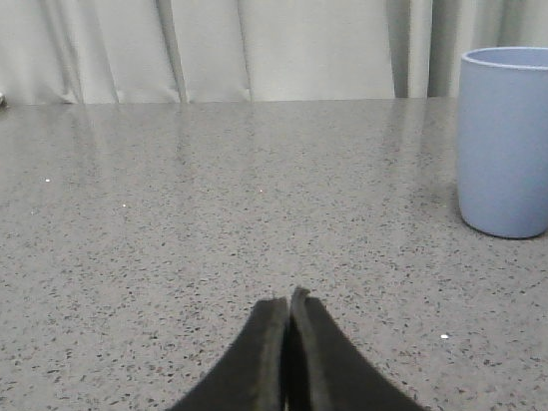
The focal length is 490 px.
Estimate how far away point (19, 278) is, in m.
0.281
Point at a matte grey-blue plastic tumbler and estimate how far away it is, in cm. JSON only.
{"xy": [529, 100], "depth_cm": 25.4}
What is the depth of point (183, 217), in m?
0.347
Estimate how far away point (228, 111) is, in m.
0.618
